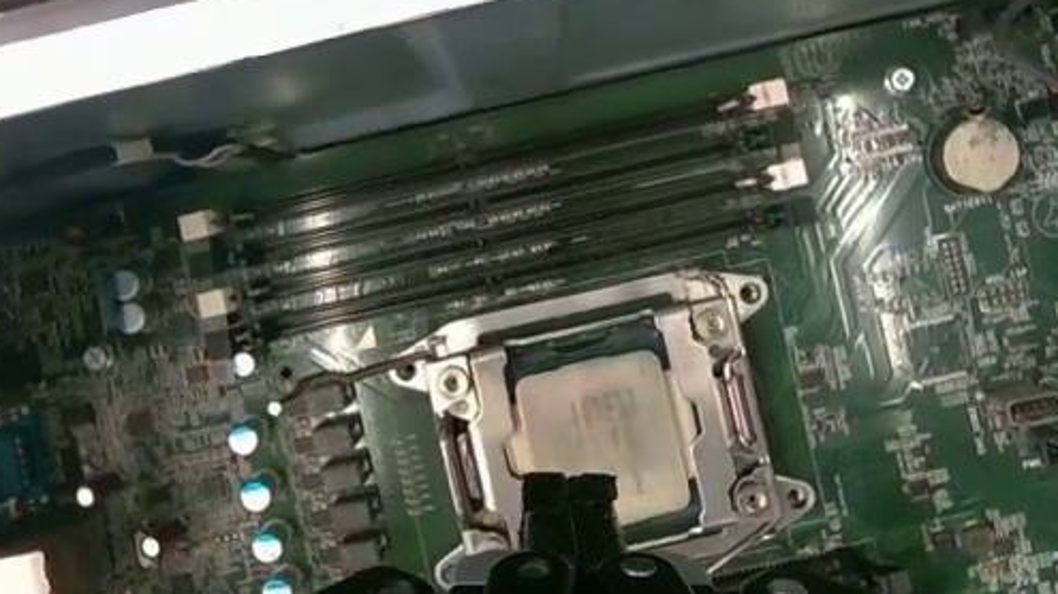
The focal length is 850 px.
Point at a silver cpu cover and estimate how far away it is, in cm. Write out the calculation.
Location: (625, 379)
Edges: (449, 475), (755, 405)
Size in the image = sqrt((755 - 449)^2 + (475 - 405)^2) = 314 px
True size: about 8.2 cm
Depth = focal length * true size / size in the image = 850 * 8.2 / 314 = 22.2 cm
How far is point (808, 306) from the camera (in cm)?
22.5
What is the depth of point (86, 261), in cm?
23.0
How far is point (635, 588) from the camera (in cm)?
11.0
